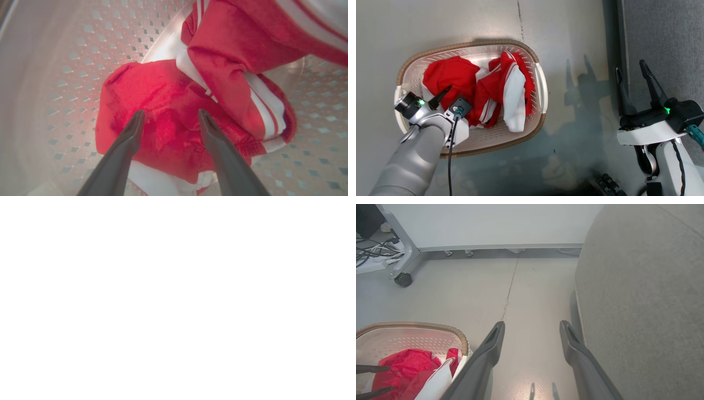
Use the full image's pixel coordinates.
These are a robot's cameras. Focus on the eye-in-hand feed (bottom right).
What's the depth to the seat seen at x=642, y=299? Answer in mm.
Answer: 123 mm
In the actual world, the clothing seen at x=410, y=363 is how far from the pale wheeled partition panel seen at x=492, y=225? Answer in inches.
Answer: 20 in
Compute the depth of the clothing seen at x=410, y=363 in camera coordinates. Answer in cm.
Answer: 30 cm
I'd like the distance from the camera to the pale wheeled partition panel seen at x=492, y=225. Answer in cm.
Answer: 52 cm
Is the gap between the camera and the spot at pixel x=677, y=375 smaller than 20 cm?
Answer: yes
